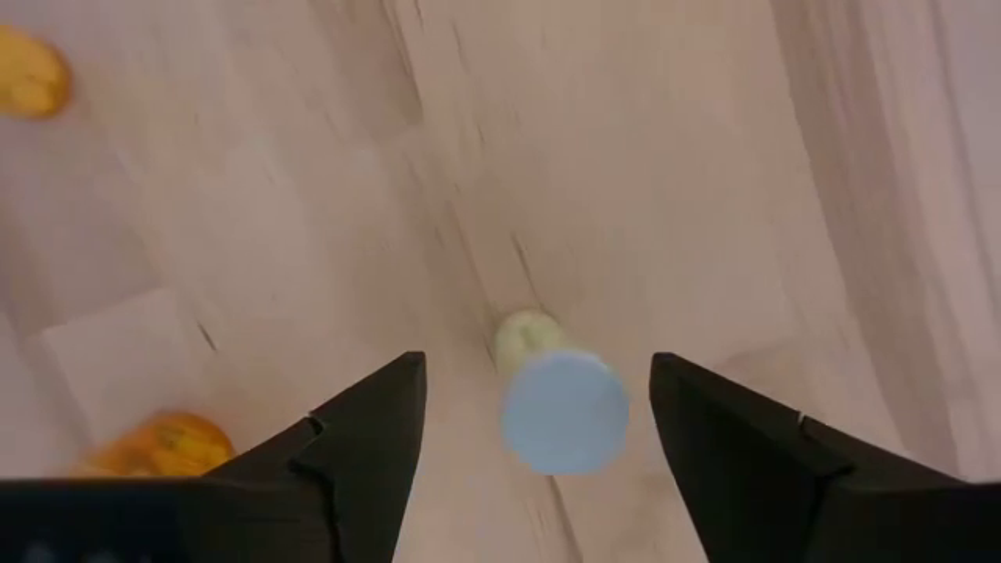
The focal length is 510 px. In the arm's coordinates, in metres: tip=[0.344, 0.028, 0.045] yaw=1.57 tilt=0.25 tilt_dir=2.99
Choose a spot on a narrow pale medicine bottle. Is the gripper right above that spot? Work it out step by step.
Narrow pale medicine bottle: at (551, 398)
Where the gripper would land: (547, 372)
Gap right in the image ≈ -0.001 m
Gap up in the image ≈ -0.003 m
Image right, in the arm's axes = (cos(yaw), sin(yaw)) = (cos(1.57), sin(1.57)) = (0.001, 1.000)
Image up, in the arm's axes = (-sin(yaw), cos(yaw)) = (-1.000, 0.001)
Move = gap right × image right + gap up × image up = -0.001 × (0.001, 1.000) + (-0.003) × (-1.000, 0.001) = (0.003, -0.001) m
New position = tip + move = (0.344, 0.028) + (0.003, -0.001) = (0.347, 0.027) m
Length of the move = √(0.003² + (-0.001)²) = 0.003 m
Lined up (within 0.02 m)? 0.003 < 0.02, so yes
